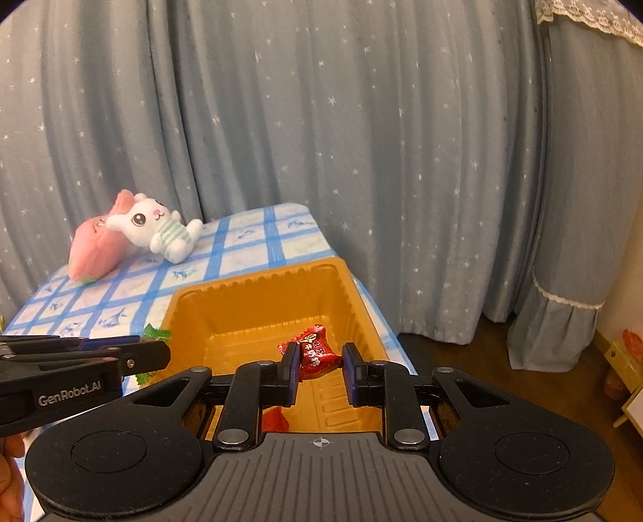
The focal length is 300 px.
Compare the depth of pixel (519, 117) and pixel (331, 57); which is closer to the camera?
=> pixel (331, 57)
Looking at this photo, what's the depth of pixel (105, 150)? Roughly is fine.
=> 65 cm
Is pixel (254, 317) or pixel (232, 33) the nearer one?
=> pixel (254, 317)
